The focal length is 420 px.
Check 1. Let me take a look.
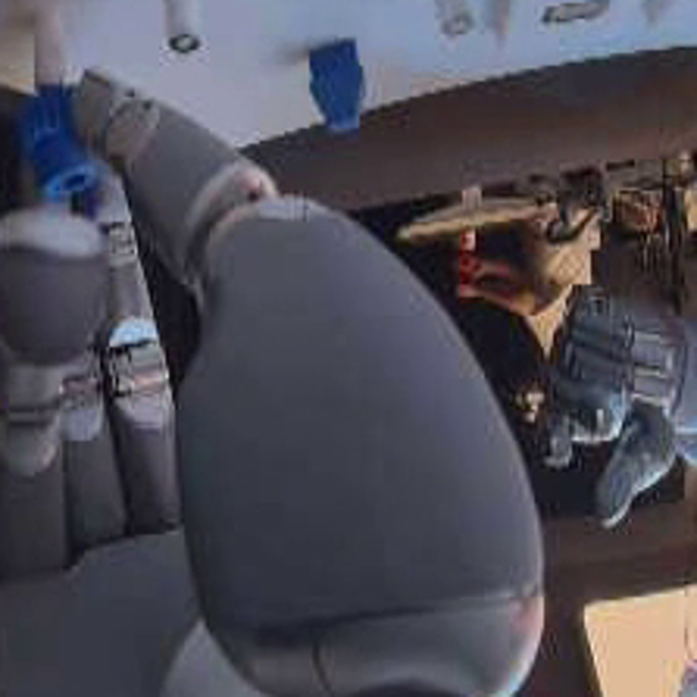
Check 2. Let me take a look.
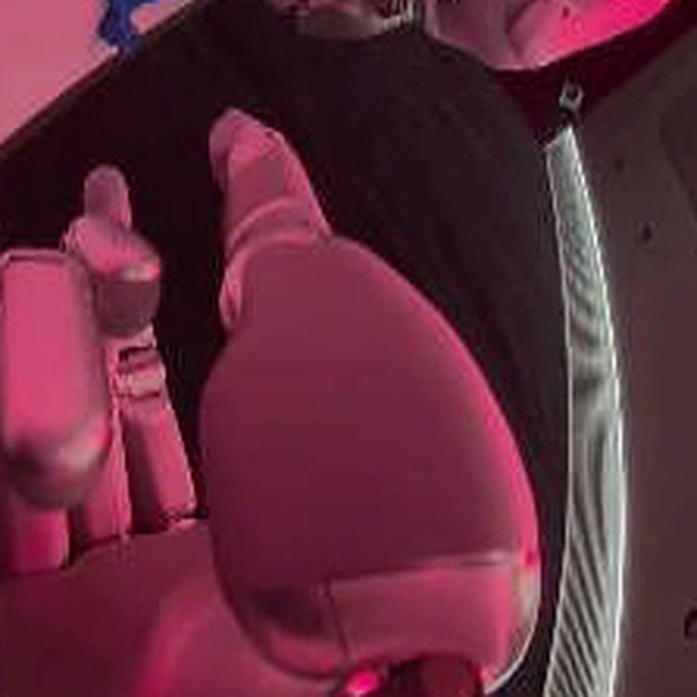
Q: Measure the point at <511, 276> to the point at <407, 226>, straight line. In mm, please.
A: 597
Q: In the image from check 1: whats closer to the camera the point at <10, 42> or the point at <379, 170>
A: point at <10, 42>
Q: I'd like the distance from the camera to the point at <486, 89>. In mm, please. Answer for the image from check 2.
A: 2063
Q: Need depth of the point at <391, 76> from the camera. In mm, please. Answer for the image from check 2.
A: 1327
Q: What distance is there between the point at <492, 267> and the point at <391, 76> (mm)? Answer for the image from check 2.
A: 605
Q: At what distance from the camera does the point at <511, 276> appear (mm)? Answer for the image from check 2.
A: 1510
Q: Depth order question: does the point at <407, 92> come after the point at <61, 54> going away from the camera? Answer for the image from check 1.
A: yes
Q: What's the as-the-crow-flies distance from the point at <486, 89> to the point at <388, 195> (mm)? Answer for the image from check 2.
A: 1395
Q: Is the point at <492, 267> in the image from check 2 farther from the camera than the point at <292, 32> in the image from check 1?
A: yes
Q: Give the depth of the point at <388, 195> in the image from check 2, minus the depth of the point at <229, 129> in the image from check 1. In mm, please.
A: 879
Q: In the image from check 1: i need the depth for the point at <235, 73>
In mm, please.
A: 146
